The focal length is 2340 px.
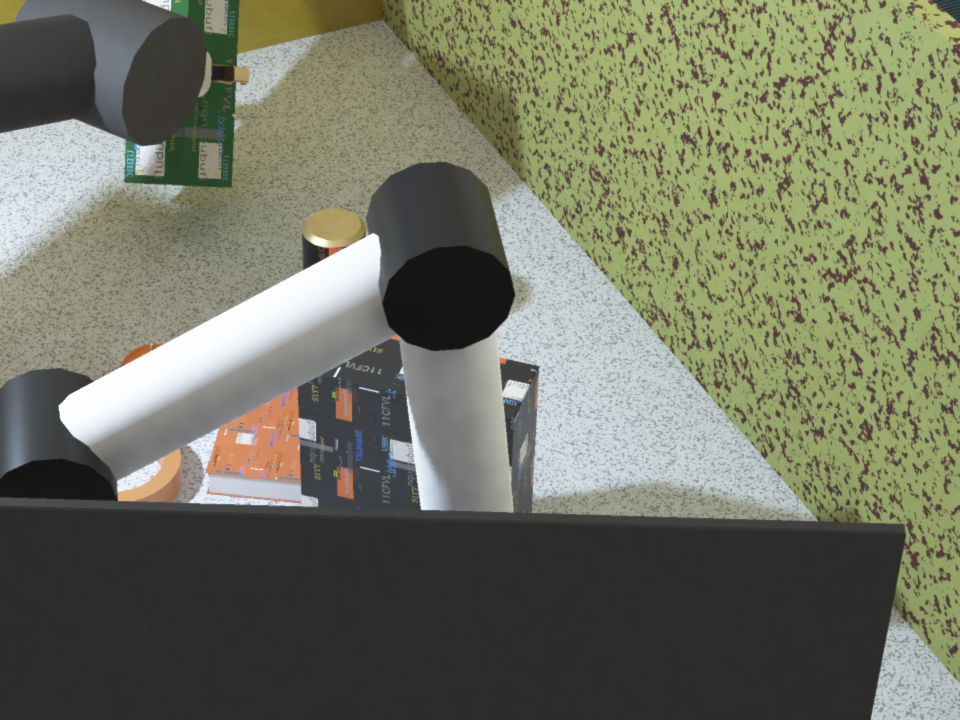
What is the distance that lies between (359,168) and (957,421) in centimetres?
77.7

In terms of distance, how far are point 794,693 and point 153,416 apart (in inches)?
16.09

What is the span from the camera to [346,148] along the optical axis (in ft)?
7.417

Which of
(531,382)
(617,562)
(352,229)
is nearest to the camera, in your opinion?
(617,562)

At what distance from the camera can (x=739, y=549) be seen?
118.1 centimetres

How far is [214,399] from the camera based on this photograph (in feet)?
4.507

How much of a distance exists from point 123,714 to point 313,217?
0.747 m

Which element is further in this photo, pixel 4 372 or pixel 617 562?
pixel 4 372

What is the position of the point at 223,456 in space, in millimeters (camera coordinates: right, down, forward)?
(-206, 78, 1880)

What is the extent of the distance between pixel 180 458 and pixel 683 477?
40.8cm

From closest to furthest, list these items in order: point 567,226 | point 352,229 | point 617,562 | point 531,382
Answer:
point 617,562 < point 531,382 < point 352,229 < point 567,226

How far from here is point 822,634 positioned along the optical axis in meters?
1.219

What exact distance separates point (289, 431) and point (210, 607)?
694 mm

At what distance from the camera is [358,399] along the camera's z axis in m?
1.674

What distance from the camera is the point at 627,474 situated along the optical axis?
6.263 feet

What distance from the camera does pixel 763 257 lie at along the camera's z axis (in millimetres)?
1836

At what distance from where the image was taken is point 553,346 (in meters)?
2.034

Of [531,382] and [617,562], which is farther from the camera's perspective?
[531,382]

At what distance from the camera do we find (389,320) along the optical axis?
134.3 cm

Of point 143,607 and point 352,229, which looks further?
point 352,229

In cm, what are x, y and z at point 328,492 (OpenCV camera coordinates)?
(-11.3, 9.9, 174.2)

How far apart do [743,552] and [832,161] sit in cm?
58.6

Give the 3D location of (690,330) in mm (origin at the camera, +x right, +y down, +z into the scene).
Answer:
(179, -25, 1987)
